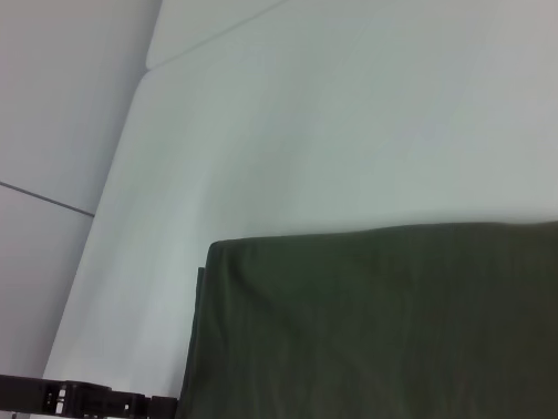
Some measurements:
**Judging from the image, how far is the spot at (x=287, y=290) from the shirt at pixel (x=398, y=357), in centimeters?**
The distance is about 11.6cm.

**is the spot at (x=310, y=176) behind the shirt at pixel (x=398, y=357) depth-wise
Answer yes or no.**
yes

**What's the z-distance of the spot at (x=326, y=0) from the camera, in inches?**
Depth: 21.8in.

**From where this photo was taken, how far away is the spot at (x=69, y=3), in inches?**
I'd estimate 35.1in.

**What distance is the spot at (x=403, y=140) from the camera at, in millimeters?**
Somewhere near 417mm.

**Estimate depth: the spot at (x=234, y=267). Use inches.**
That's 19.7in.

